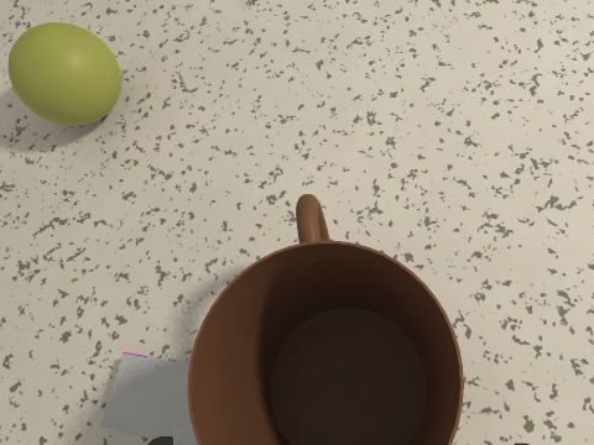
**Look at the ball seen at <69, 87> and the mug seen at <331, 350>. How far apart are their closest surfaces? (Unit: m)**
0.186

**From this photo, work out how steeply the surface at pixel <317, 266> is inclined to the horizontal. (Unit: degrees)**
90

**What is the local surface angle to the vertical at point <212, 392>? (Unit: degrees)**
0

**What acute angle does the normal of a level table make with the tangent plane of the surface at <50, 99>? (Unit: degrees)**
24

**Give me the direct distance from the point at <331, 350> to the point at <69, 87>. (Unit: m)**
0.243

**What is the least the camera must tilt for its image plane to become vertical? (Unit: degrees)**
66

